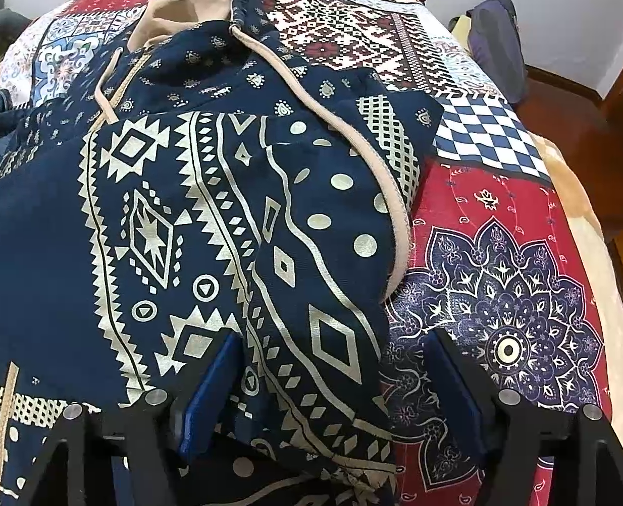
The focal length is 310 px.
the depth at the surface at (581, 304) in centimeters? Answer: 10.8
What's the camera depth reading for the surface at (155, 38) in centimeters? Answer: 18.2
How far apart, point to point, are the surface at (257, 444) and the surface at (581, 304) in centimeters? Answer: 15.5
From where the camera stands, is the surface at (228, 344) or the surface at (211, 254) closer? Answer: surface at (228, 344)
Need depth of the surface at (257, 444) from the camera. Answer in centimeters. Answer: 8.7
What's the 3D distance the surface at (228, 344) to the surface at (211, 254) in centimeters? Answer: 3.9
